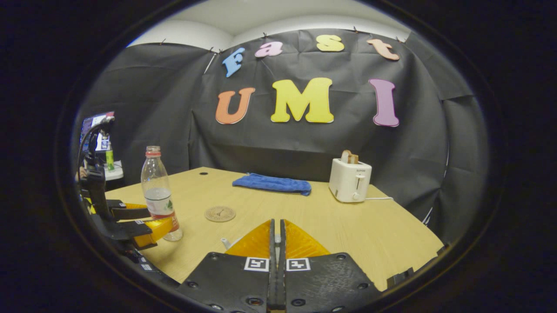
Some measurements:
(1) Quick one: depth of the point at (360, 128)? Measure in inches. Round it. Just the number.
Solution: 23
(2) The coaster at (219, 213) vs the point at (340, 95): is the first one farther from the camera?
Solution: no
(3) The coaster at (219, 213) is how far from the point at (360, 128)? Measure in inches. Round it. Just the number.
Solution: 28
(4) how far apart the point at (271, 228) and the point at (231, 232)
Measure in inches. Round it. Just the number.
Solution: 9
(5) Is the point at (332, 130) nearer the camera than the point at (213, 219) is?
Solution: no
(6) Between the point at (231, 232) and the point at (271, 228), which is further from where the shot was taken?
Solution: point at (231, 232)
